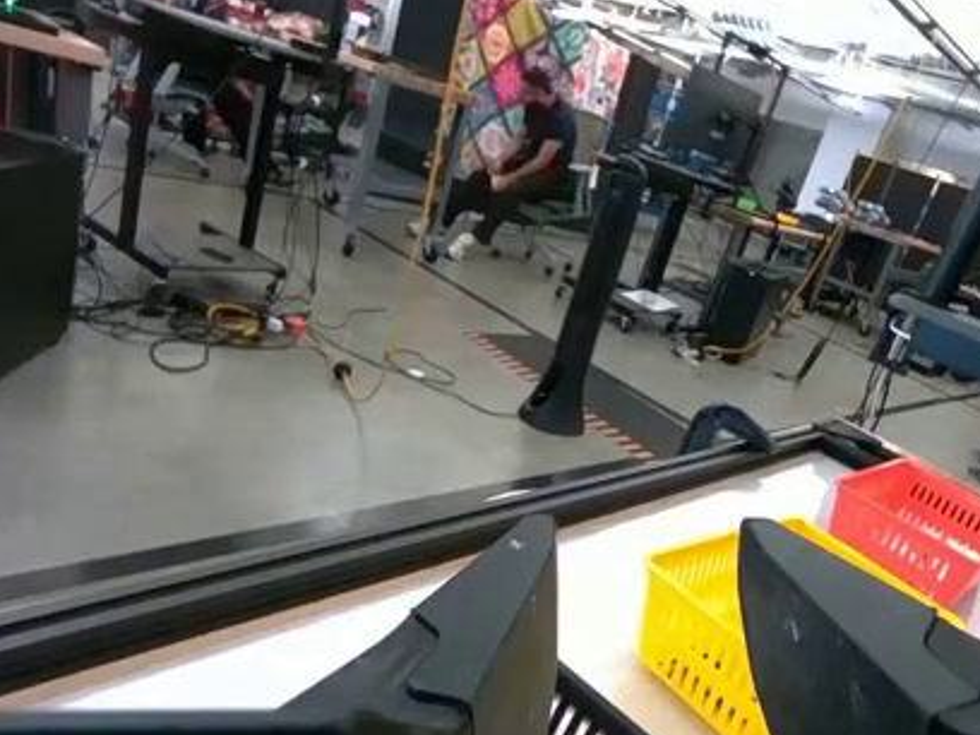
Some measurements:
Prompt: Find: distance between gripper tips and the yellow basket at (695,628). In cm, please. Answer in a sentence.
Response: The Euclidean distance from the gripper fingertips to the yellow basket is 25.8 cm.

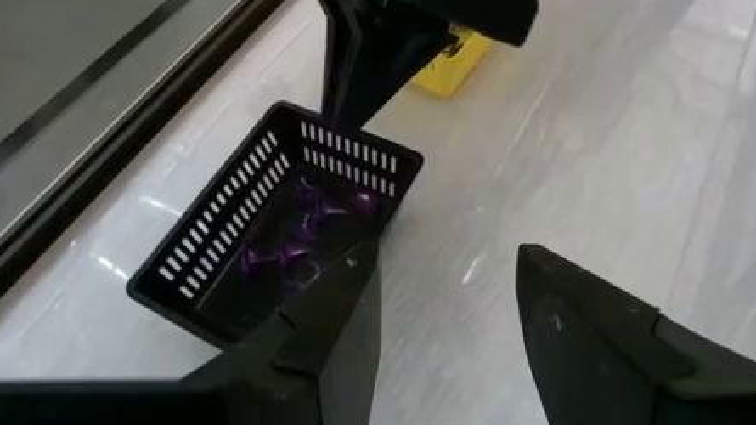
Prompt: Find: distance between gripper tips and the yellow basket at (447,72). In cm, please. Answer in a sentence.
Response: The Euclidean distance from the gripper fingertips to the yellow basket is 30.8 cm.

